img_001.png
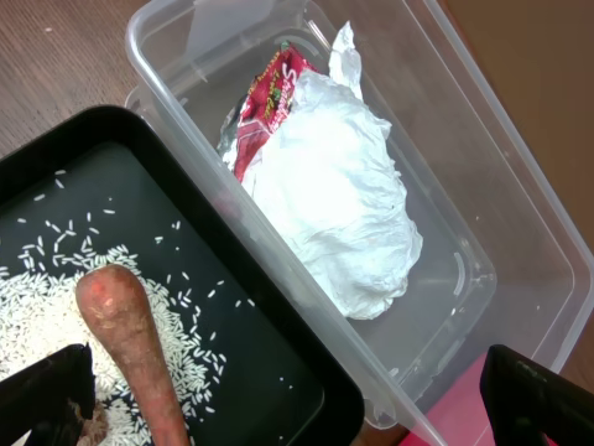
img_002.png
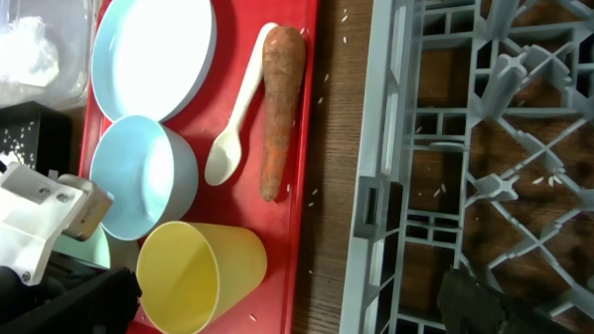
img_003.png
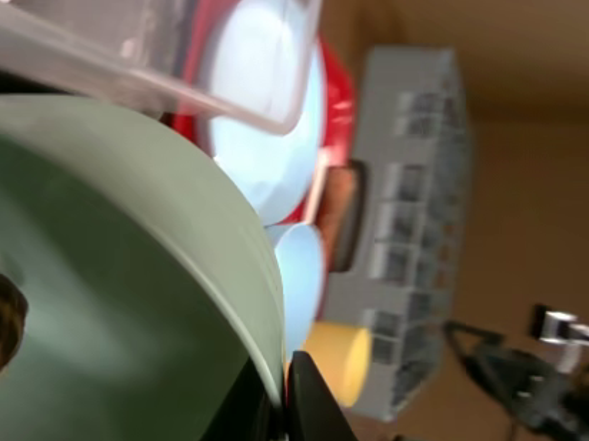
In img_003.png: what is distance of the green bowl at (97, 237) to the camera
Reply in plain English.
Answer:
Roughly 128 millimetres from the viewpoint.
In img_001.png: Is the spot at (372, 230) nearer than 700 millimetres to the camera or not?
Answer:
Yes
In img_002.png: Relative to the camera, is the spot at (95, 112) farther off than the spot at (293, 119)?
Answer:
Yes
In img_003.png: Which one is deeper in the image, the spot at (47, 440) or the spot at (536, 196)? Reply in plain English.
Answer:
The spot at (536, 196) is deeper.
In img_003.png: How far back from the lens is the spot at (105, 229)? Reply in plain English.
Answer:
It's about 126 millimetres away.
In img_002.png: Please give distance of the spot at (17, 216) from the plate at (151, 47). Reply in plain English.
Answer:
Best guess: 232 millimetres.
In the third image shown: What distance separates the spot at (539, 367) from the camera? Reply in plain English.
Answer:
Its depth is about 476 millimetres.
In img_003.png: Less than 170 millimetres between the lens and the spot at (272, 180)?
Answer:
No
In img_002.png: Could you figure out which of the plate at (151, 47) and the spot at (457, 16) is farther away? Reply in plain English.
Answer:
The more distant is the plate at (151, 47).
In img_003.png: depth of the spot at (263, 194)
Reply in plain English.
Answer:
It's roughly 400 millimetres from the lens.
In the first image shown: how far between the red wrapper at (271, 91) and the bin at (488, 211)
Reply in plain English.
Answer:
Around 201 millimetres.
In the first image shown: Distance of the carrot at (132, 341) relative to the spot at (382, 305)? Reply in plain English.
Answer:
Looks like 188 millimetres.
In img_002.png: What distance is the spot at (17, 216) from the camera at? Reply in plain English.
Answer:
Its depth is about 214 millimetres.
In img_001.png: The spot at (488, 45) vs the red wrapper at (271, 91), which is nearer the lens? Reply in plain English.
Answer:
That would be the red wrapper at (271, 91).
